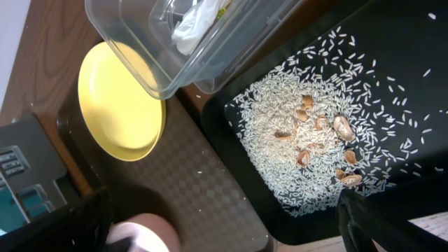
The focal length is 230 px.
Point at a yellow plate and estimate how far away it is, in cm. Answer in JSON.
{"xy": [123, 114], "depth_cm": 37.3}
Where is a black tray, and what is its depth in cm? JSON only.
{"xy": [411, 200], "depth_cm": 20.9}
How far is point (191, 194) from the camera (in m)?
0.348
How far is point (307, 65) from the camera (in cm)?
23.2
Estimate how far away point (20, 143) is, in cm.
47.4
